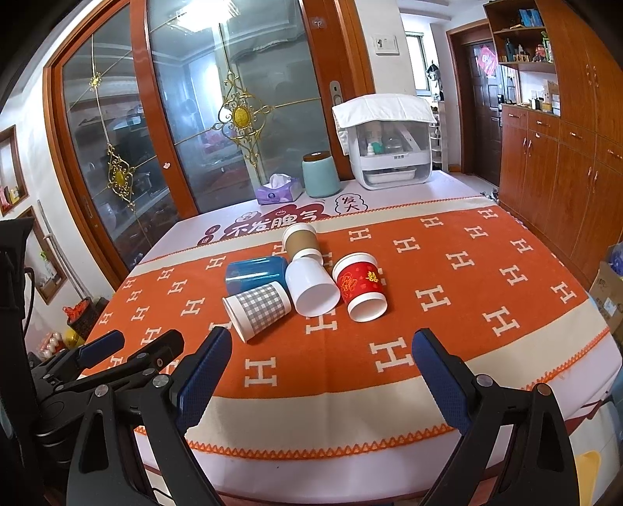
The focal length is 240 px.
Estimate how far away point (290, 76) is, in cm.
65.1
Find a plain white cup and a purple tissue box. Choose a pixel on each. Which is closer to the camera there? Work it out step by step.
Plain white cup: pixel (314, 294), depth: about 33.7 cm
Purple tissue box: pixel (267, 195), depth: about 77.1 cm
Depths: 33.7 < 77.1
Closer: plain white cup
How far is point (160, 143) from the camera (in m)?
0.706
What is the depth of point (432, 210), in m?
0.554
